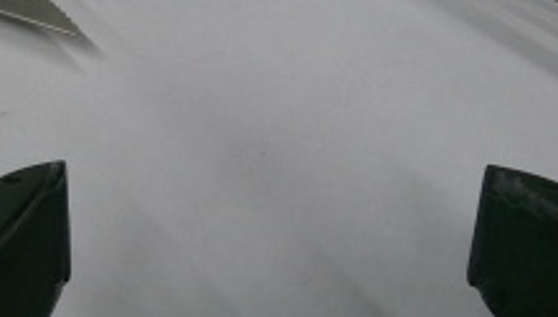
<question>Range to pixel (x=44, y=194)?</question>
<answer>Approximately 7.9 cm</answer>
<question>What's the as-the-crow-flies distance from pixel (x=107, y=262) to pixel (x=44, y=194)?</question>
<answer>Approximately 4.9 cm</answer>
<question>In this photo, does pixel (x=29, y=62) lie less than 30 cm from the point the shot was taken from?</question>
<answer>Yep</answer>
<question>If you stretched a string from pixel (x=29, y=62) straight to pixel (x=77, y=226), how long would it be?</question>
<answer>Approximately 5.9 cm</answer>
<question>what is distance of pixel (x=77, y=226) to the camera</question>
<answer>Approximately 12.9 cm</answer>
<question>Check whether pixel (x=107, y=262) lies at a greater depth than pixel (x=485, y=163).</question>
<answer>Nope</answer>
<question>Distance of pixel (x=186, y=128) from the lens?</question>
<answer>Approximately 14.7 cm</answer>
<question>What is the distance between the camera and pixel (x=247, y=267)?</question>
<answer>Approximately 12.6 cm</answer>
